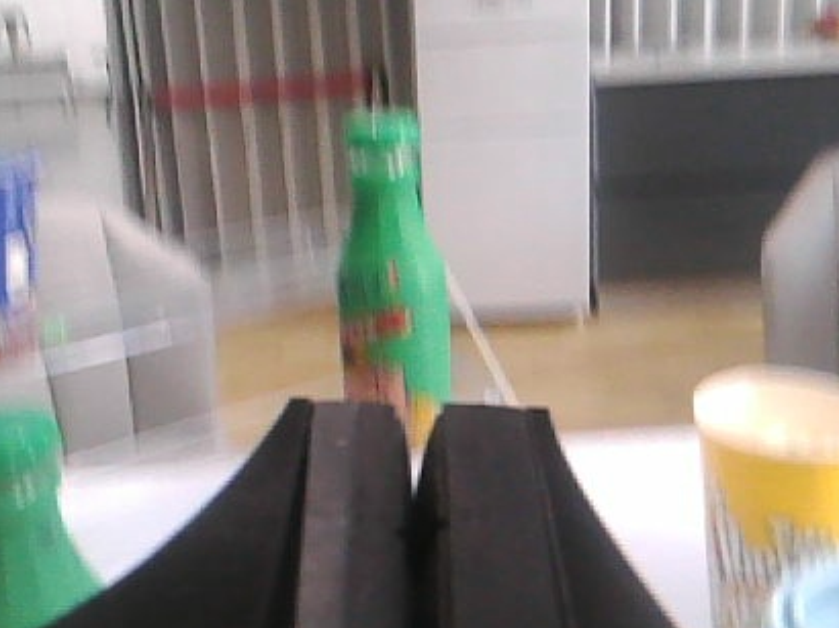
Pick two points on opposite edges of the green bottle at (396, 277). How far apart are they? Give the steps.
Actual span ≈ 6.2 cm
Edges: (338, 277), (445, 277)
Span in the image = 445 − 338 = 107 px
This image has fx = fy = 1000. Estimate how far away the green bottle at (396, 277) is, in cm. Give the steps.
Distance = focal length × actual span / span in the image = 1000 × 6.2 / 107 = 57.9 cm
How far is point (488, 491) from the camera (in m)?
0.094
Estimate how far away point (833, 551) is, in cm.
63.7
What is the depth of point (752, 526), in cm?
64.4
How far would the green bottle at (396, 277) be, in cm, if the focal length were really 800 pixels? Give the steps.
Distance = focal length × actual span / span in the image = 800 × 6.2 / 107 = 46.4 cm
